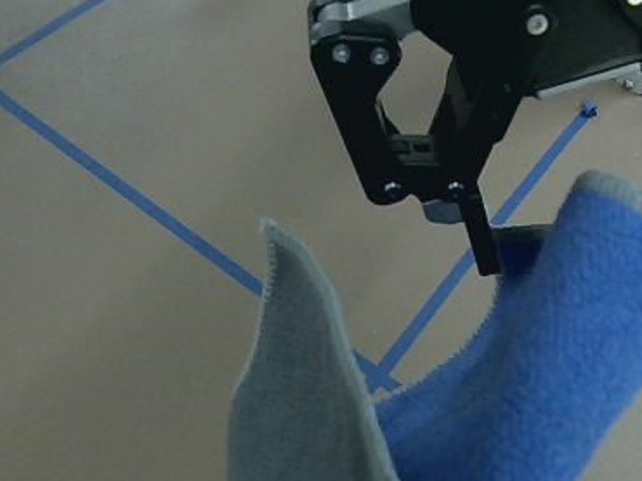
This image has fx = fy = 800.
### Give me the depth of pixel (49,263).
Around 569 mm

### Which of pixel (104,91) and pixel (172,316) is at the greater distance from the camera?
Pixel (104,91)

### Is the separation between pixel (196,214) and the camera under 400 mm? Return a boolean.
False

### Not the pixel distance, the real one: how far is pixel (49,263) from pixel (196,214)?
Around 107 mm

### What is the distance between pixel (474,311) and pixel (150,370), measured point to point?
Around 229 mm

